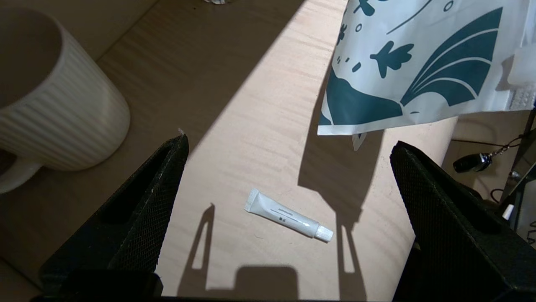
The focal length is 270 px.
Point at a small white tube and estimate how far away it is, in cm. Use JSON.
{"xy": [288, 216], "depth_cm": 21.5}
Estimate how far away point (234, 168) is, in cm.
24.0
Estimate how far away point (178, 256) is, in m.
0.211
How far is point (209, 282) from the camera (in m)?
0.205
